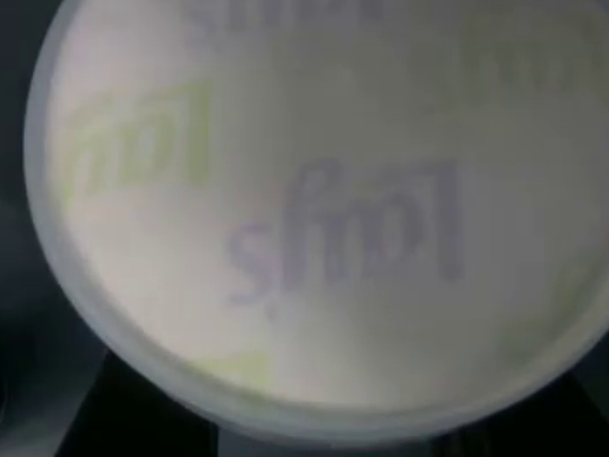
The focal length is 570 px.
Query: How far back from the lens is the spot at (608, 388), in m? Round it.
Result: 0.28 metres
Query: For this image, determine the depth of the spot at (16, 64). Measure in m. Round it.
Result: 0.33 metres
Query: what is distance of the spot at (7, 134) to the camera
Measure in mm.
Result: 306 millimetres
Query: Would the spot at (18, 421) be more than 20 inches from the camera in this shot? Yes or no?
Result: no
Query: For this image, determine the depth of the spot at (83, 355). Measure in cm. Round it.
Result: 26 centimetres
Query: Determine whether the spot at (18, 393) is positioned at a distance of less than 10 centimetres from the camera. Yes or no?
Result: no
